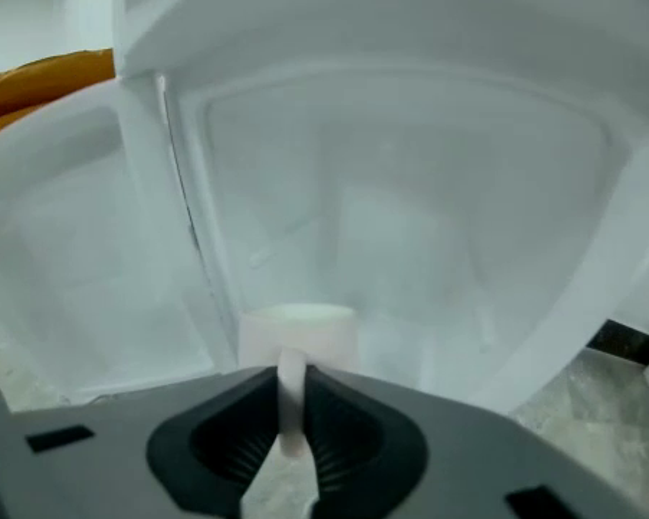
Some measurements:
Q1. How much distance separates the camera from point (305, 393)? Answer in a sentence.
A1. In this image, the depth of point (305, 393) is roughly 9.9 cm.

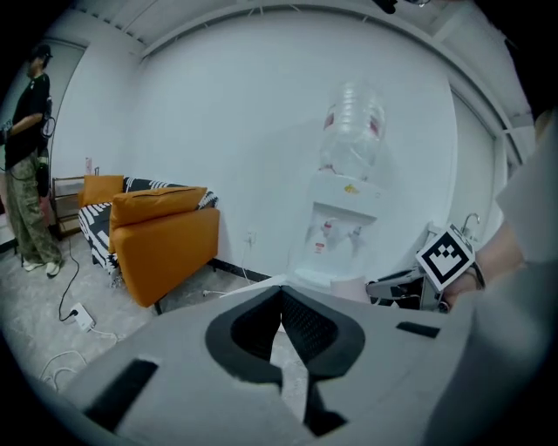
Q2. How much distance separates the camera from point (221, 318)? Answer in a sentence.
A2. In this image, the depth of point (221, 318) is roughly 5.9 cm.

